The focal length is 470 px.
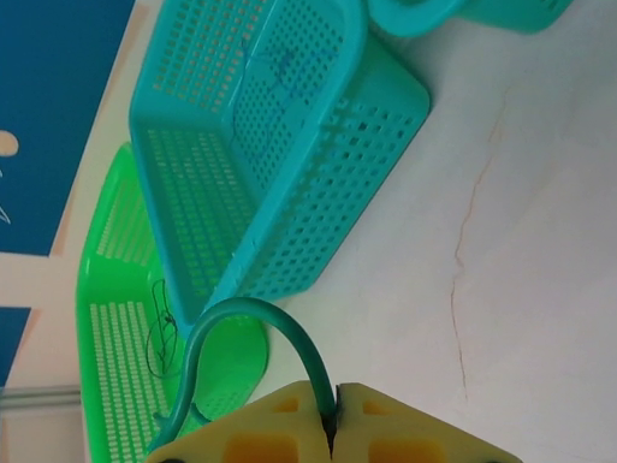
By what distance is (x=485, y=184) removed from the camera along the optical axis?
0.925 ft

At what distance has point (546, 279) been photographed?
9.63 inches

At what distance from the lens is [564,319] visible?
0.234m

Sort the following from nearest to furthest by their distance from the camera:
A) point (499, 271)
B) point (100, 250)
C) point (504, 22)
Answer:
point (504, 22) → point (499, 271) → point (100, 250)

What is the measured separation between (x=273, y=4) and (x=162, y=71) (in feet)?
0.469

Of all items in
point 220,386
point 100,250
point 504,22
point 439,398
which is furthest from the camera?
point 100,250

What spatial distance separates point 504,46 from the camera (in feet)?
0.933

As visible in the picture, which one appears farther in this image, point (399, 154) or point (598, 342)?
point (399, 154)

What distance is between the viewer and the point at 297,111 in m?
0.449

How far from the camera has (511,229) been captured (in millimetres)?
264

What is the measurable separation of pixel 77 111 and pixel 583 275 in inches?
22.44

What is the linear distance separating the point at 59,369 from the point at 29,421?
11.7 centimetres

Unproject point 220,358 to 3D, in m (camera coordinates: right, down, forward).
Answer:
(-0.072, 0.106, 0.392)

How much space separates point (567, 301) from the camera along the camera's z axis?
235mm

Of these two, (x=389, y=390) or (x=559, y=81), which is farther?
(x=389, y=390)

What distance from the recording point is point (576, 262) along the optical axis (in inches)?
9.19

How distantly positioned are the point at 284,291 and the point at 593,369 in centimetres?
22.0

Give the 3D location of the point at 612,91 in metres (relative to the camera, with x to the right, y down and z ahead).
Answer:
(0.153, -0.070, 0.230)

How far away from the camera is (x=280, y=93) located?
47.9 centimetres

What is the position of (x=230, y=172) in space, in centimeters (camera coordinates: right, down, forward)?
(-8.4, -6.4, 51.9)

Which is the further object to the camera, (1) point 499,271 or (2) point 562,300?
(1) point 499,271

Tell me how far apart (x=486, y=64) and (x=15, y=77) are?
1.635 ft

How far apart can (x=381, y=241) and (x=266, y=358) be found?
6.83 inches
